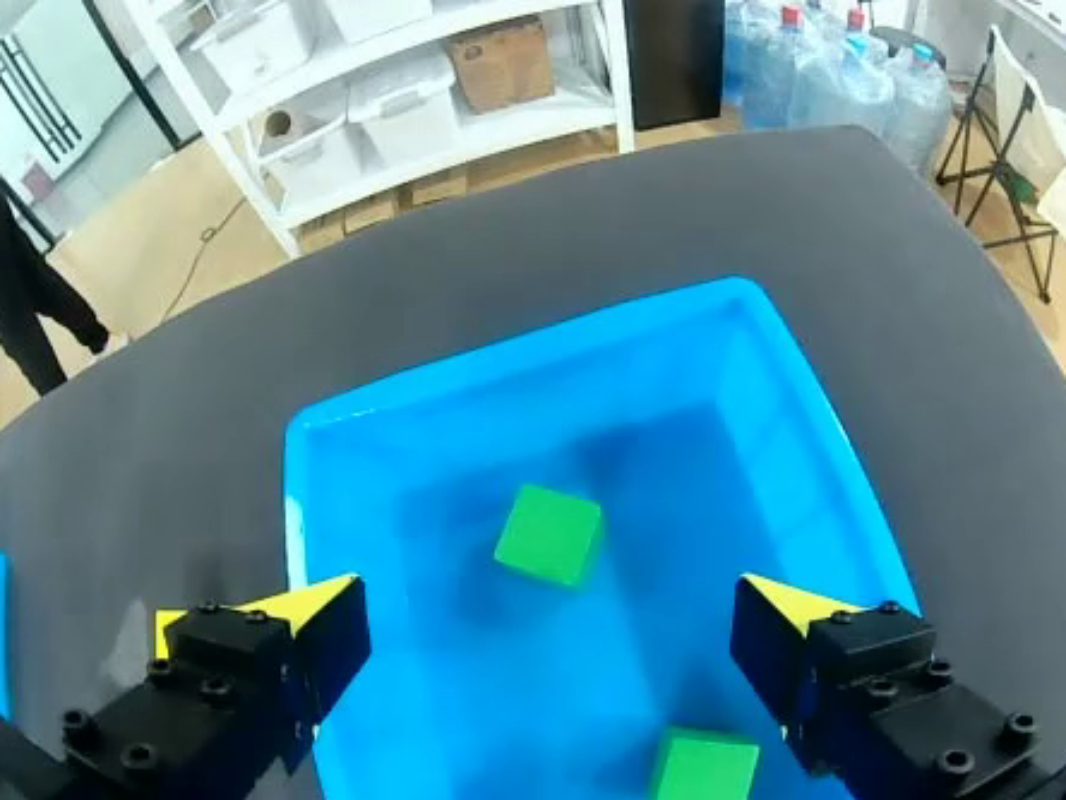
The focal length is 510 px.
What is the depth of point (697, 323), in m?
0.16
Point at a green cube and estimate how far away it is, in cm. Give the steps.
Position in the image: (548, 541)
Edge pixels: (507, 521), (594, 550)
Size in pixels = √((594 - 507)² + (550 - 521)²) = 92 px
Actual size ≈ 3.1 cm
Distance from the camera = focal length × actual size / size in pixels = 510 × 3.1 / 92 = 17.2 cm
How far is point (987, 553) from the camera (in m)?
0.17
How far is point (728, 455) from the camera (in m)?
0.20
